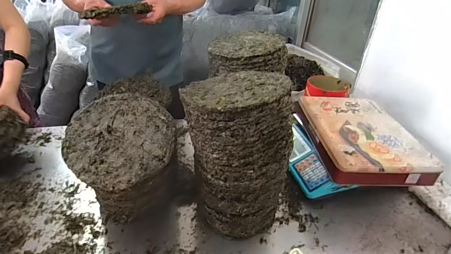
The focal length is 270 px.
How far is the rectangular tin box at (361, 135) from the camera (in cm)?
83.3
